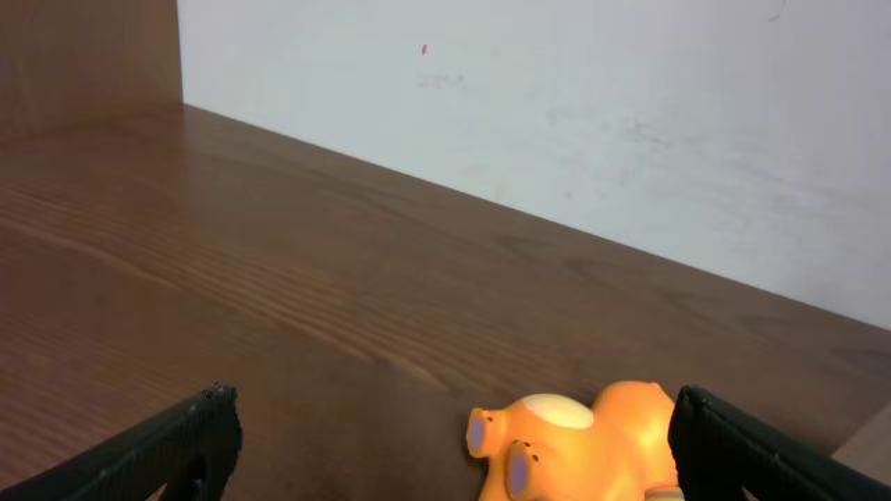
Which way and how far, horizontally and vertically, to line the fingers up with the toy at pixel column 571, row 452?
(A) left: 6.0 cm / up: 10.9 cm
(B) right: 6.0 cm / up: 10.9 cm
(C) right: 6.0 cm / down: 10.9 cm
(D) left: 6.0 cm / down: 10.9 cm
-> C
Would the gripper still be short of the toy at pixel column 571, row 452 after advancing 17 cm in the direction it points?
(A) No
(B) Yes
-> A
